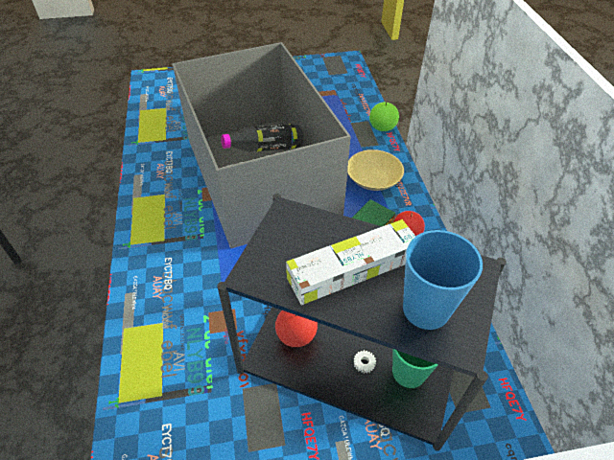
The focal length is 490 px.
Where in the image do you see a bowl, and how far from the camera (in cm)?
(375, 170), 118.5 cm

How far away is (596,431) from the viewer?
100.8 centimetres

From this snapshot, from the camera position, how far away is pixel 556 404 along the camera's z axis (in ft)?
3.722

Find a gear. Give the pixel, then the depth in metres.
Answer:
[365,366], 0.835 metres

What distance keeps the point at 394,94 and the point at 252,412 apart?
2054 mm

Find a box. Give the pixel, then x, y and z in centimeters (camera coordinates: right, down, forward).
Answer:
[348, 262], at (5.4, 4.2, 63.3)

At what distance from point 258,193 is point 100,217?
1241 mm

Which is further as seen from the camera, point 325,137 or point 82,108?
point 82,108

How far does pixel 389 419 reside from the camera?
0.786 metres

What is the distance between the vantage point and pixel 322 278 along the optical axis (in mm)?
616

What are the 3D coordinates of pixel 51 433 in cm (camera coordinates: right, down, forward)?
(-72.9, 58.1, 139.7)

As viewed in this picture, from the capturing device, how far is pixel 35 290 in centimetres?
171.5

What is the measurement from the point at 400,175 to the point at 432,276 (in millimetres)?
543

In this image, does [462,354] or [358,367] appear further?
[358,367]

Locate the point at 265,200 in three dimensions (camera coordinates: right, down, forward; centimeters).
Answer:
(-8.2, -5.7, 96.3)

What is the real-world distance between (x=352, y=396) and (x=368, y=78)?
3.214 feet

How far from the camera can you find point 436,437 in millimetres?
768

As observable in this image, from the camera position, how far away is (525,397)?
822mm

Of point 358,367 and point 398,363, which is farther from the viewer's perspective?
point 358,367

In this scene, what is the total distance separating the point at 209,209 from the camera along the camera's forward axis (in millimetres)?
1102

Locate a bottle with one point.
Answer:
(265, 138)
